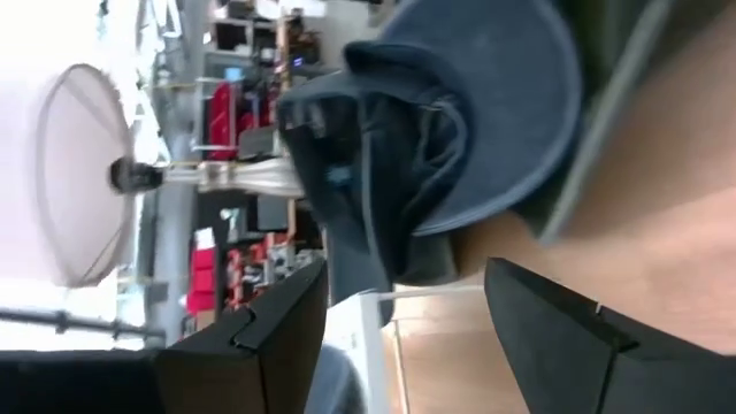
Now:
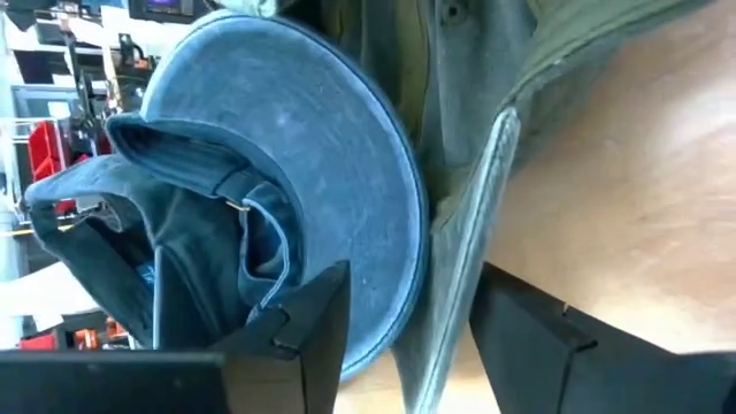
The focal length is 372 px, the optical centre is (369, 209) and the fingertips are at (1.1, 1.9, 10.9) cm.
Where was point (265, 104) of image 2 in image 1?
[468, 32]
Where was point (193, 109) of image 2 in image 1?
[412, 37]
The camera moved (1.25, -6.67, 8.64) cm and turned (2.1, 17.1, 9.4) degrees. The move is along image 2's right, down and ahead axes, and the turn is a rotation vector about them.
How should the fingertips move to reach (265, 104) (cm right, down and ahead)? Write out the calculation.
In image 1: (468, 32)
Lens distortion: small
Corrected for the turn = (468, 32) rotated by (-2.1, -17.1, -9.4) degrees = (327, 48)
Disparity in x = 327 - 265 = 62 px
Pixels from centre = 327 - 369 = -42 px
Depth = (focal length · move right - pixels from centre · move ahead) / disparity = (372 · 1.25 - (-42) · 8.64) / 62 = (465 - (-362.88)) / 62 = 827.88 / 62 = 13.4 cm
Right of the camera = (x - centre x) · depth / focal length = (265 - 369) · 13.4 / 372 = -3.7 cm
Down from the camera = (y - centre y) · depth / focal length = (104 - 209) · 13.4 / 372 = -3.8 cm
From the fingertips = (right, down, depth) - fingertips = (-3.7, -3.8, 13.4) - (1.1, 1.9, 10.9) = (-4.8, -5.7, 2.5) cm
Would closing now pinch that exact spot? no
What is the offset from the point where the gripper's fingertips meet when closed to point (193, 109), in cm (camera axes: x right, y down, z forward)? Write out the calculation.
In image 1: (412, 37)
Lens distortion: small
Corrected for the turn = (412, 37) rotated by (-2.1, -17.1, -9.4) degrees = (273, 54)
Disparity in x = 273 - 193 = 80 px
Pixels from centre = 273 - 369 = -96 px
Depth = (focal length · move right - pixels from centre · move ahead) / disparity = (372 · 1.25 - (-96) · 8.64) / 80 = (465 - (-829.44)) / 80 = 1294.44 / 80 = 16.2 cm
Right of the camera = (x - centre x) · depth / focal length = (193 - 369) · 16.2 / 372 = -7.7 cm
Down from the camera = (y - centre y) · depth / focal length = (109 - 209) · 16.2 / 372 = -4.4 cm
From the fingertips = (right, down, depth) - fingertips = (-7.7, -4.4, 16.2) - (1.1, 1.9, 10.9) = (-8.8, -6.3, 5.3) cm
Would closing now pinch that exact spot? no
